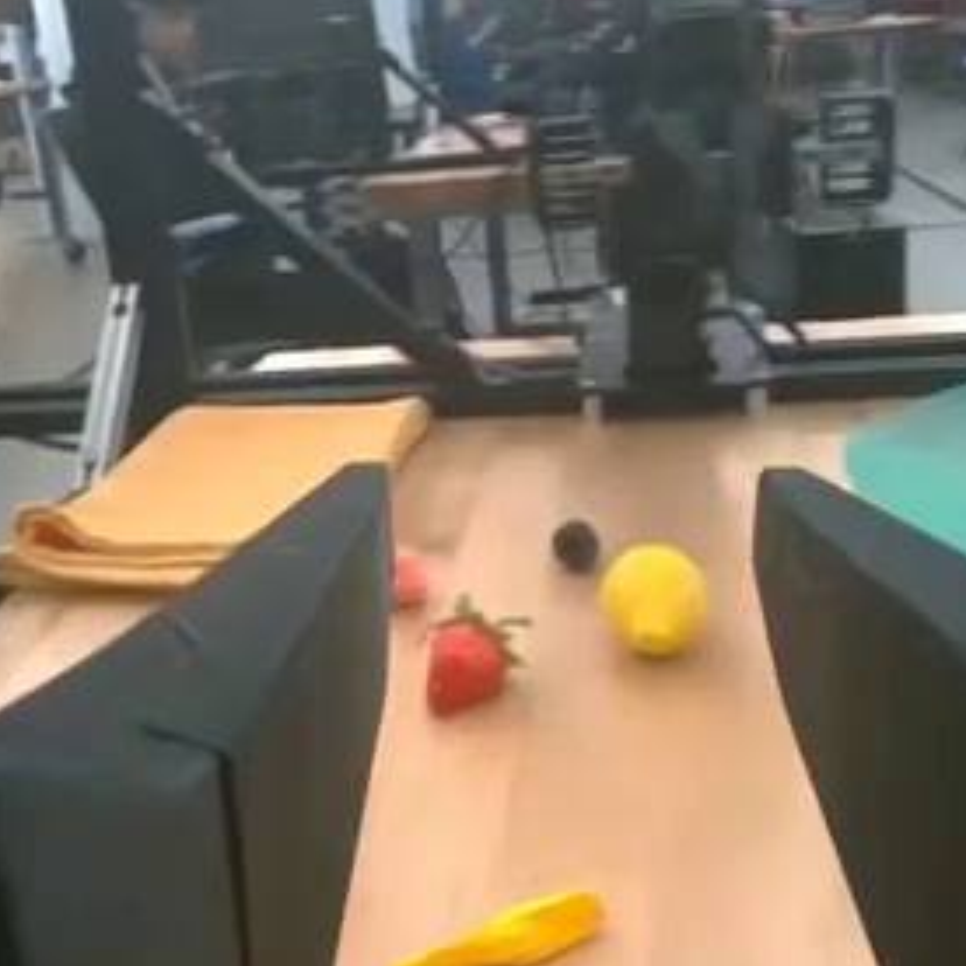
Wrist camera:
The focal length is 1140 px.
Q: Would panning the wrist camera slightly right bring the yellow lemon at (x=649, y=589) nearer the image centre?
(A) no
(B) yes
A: (B) yes
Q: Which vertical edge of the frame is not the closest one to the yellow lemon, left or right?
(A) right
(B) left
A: (B) left
